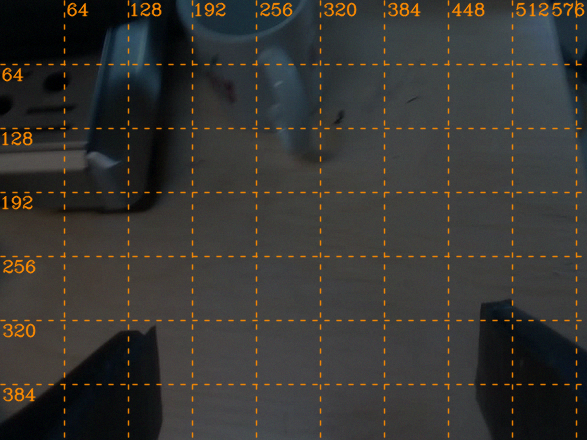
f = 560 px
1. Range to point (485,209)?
Roughly 14.5 in from the viewpoint.
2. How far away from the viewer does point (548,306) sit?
That's 13.1 in.
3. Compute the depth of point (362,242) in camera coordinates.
About 14.4 in from the camera.
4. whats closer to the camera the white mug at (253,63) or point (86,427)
Point (86,427), I think.
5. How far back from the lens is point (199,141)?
It's 16.4 in away.
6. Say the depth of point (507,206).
Around 14.4 in.
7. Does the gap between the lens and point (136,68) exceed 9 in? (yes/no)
Yes.
